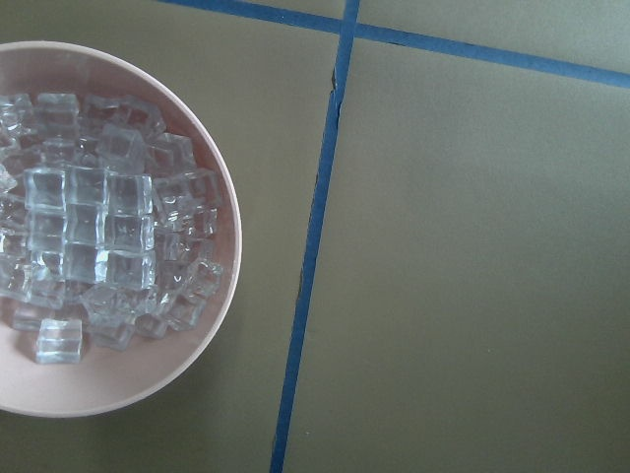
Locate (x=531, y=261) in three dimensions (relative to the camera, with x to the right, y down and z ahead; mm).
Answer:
(167, 21, 354)

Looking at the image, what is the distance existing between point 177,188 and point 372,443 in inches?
9.80

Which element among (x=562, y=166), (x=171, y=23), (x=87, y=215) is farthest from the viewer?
(x=562, y=166)

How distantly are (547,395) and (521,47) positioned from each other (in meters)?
0.272

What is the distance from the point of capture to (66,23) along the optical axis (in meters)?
0.319

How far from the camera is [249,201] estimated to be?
0.338m

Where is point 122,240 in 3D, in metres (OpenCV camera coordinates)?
(-0.120, 0.004, 0.281)

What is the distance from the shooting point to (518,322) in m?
0.359

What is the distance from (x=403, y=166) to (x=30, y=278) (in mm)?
264

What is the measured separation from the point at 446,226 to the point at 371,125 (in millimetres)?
95

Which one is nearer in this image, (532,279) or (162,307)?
(162,307)

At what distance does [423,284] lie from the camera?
35.2 centimetres

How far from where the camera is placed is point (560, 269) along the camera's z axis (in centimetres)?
35.6

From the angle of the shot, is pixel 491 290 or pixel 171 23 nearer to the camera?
pixel 171 23

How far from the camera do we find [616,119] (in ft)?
1.132

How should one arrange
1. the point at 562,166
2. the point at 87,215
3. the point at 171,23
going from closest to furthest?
the point at 87,215, the point at 171,23, the point at 562,166

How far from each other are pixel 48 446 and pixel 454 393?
31.9 cm

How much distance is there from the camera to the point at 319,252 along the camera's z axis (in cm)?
34.5

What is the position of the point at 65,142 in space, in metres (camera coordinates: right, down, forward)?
(-0.155, -0.057, 0.281)

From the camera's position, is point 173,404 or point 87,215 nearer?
point 87,215

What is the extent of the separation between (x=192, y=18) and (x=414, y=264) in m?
0.242

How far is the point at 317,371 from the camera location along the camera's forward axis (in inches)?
13.98

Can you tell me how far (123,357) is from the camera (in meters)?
0.294
